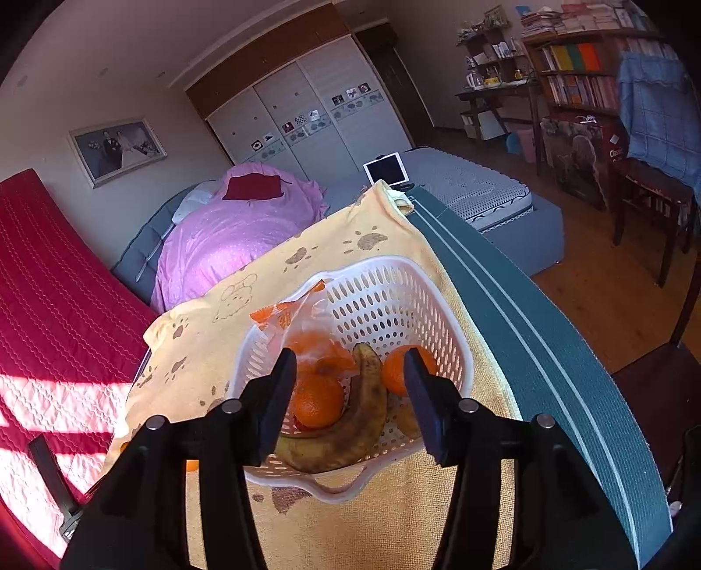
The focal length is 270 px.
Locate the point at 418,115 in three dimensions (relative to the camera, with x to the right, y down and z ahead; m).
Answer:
(1.401, -3.394, 4.398)

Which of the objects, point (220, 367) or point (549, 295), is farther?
point (549, 295)

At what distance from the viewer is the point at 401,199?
0.42 m

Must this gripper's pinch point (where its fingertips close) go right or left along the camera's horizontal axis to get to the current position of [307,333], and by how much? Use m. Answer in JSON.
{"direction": "left", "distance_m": 0.032}

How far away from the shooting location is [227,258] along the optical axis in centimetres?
104.8

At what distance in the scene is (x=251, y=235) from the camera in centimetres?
110.8

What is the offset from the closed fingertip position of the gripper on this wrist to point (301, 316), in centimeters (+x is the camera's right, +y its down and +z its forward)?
(-3.6, -1.5, 7.3)

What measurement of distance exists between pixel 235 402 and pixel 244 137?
404.3cm

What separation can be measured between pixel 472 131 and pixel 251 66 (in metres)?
3.04

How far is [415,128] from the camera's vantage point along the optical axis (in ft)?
14.46

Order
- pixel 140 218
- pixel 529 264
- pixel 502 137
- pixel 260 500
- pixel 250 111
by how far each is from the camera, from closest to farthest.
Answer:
1. pixel 260 500
2. pixel 529 264
3. pixel 140 218
4. pixel 502 137
5. pixel 250 111

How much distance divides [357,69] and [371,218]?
141.11 inches

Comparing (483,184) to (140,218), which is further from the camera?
(140,218)

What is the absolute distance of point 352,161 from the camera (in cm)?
344.5

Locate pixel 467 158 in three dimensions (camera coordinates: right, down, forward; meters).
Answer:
(1.334, -1.437, 2.547)

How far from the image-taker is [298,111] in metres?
3.04

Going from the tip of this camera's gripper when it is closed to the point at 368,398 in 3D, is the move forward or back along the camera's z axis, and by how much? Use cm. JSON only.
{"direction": "forward", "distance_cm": 5.1}

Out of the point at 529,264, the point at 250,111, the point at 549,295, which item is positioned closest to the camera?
the point at 549,295

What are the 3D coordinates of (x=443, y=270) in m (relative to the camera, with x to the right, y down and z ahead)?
(0.102, -0.019, 0.275)

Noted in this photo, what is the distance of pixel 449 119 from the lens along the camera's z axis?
356.4 centimetres

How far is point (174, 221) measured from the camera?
1.68 m

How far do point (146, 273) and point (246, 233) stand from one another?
2.699 feet

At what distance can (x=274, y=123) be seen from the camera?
10.233 ft

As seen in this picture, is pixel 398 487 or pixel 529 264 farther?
pixel 529 264

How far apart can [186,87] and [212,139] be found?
106.1 cm

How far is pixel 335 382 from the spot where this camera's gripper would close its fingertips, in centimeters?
5.8

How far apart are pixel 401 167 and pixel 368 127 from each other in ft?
7.99
